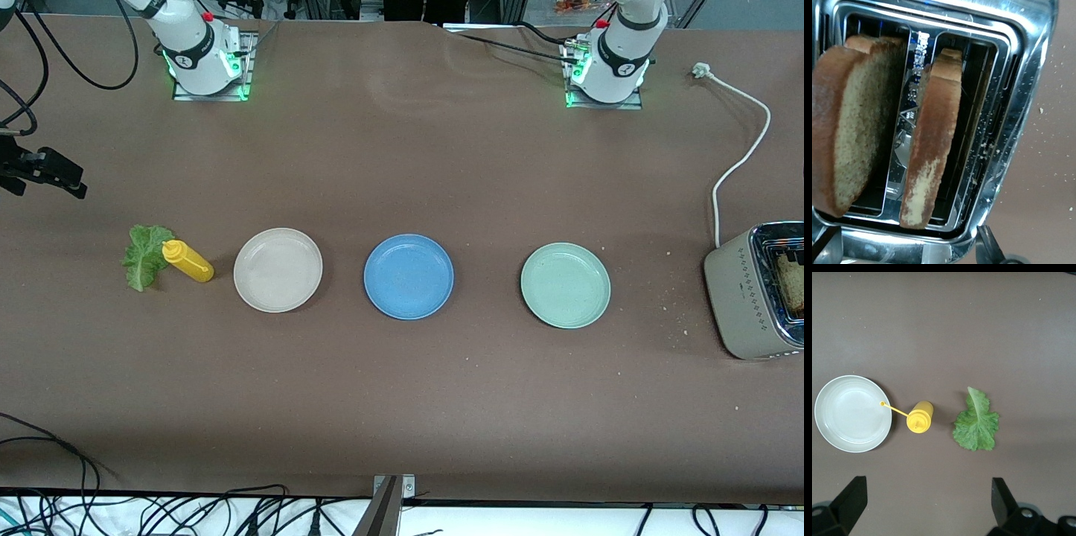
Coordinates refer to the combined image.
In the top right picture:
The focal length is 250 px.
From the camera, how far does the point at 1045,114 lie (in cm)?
36.5

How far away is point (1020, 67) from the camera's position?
0.155m

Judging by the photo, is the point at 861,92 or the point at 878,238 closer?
the point at 861,92

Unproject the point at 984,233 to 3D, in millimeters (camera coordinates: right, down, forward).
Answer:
(22, 56, 139)

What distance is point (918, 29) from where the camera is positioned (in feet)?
0.465

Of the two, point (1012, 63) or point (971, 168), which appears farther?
point (971, 168)

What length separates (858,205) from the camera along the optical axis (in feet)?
0.610

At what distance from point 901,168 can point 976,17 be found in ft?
0.346

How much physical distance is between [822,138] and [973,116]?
9.5 centimetres

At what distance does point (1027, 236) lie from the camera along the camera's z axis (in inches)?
17.59

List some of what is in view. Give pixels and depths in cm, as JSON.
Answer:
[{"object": "thicker slice", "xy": [848, 141], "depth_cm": 13.0}]

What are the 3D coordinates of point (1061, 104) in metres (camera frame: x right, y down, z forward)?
(0.160, -0.038, 0.360)

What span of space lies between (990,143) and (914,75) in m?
0.067

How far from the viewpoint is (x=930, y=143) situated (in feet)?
0.388

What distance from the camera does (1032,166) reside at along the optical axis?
39.5cm

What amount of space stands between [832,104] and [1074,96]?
33.7 cm

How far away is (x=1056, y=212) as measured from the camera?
1.411 ft

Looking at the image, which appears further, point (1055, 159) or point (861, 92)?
point (1055, 159)
